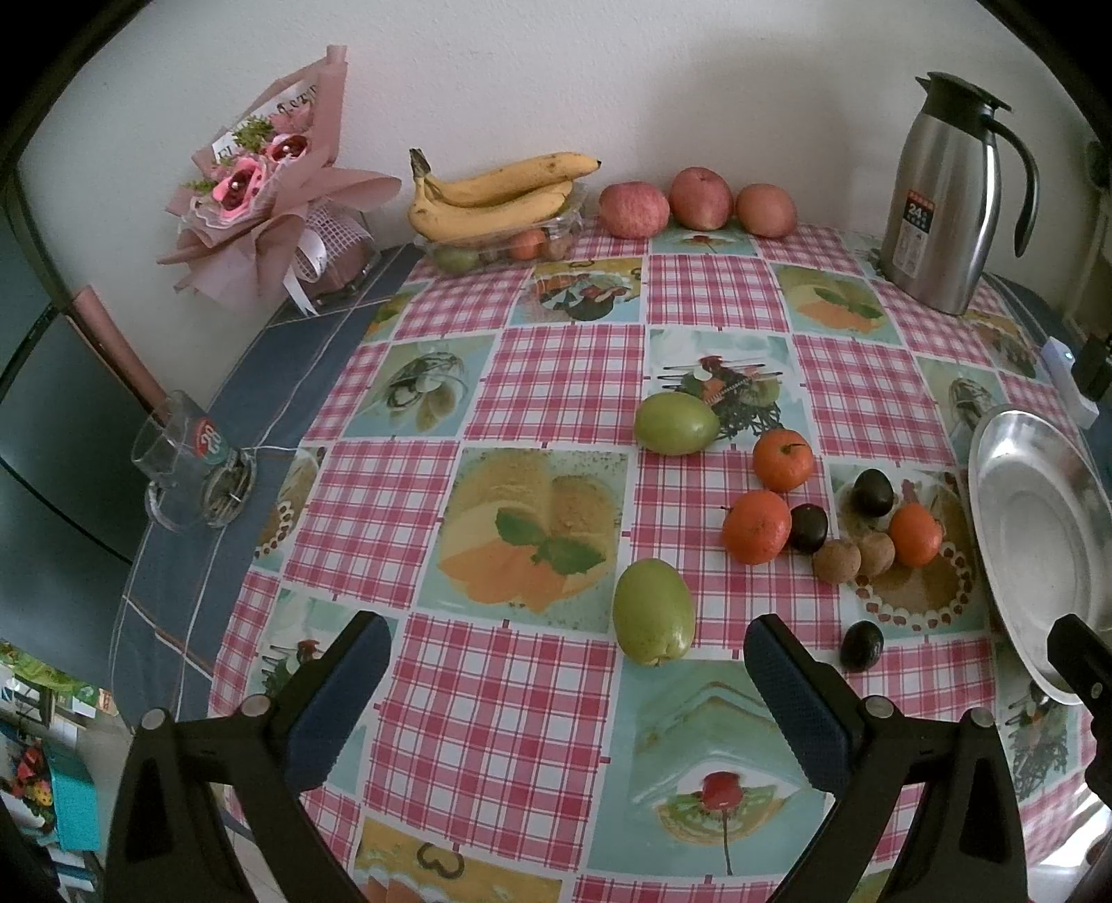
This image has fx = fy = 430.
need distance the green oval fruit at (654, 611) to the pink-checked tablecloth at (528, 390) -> 20.0 cm
